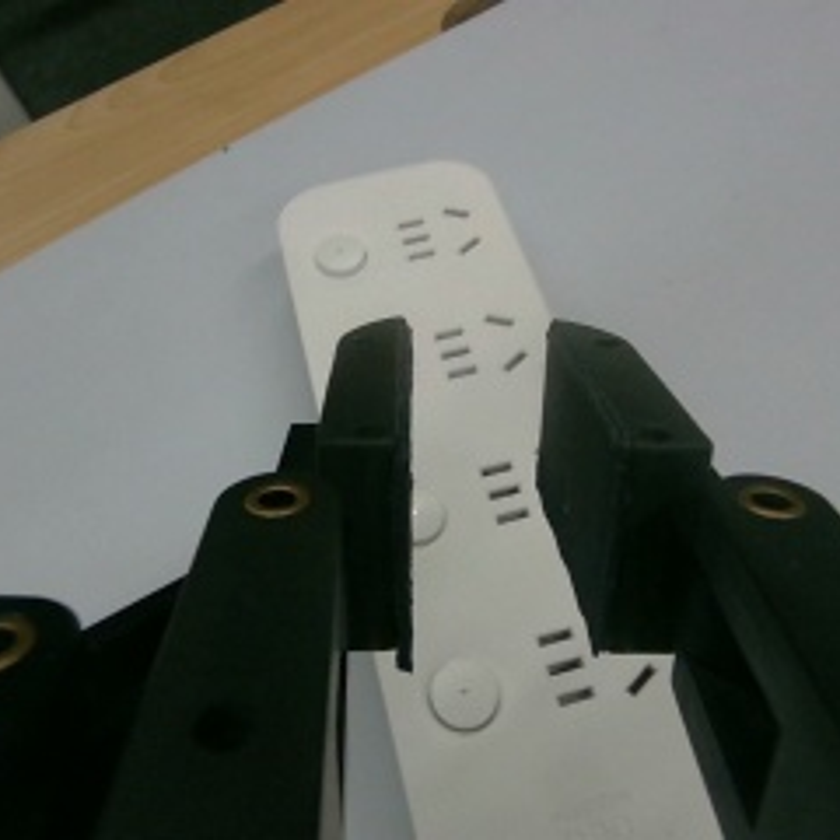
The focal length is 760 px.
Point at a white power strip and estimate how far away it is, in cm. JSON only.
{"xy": [544, 754], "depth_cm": 15.1}
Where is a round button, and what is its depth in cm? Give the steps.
Position in the image: (463, 687)
Edges: (432, 694), (498, 694)
Span in pixels = 498 - 432 = 66 px
Real span ≈ 1.4 cm
Distance = focal length * real span / span in pixels = 760 * 1.4 / 66 = 16.1 cm
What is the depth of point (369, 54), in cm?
35.4
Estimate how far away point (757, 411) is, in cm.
22.5
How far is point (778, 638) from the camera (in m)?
0.06
